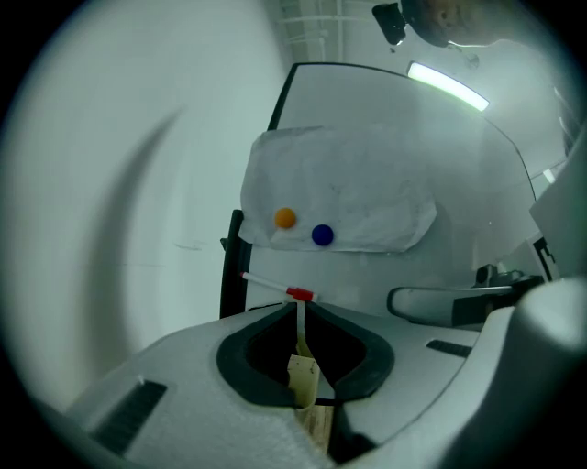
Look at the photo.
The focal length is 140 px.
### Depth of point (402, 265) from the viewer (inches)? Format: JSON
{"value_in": 6.7}

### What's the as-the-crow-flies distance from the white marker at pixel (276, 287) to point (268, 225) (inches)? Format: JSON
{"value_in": 3.5}

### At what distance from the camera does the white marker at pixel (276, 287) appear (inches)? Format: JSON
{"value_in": 7.4}

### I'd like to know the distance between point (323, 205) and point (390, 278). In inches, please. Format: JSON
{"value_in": 5.6}

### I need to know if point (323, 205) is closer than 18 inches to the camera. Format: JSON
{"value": true}

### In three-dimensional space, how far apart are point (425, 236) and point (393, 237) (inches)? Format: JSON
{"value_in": 2.7}

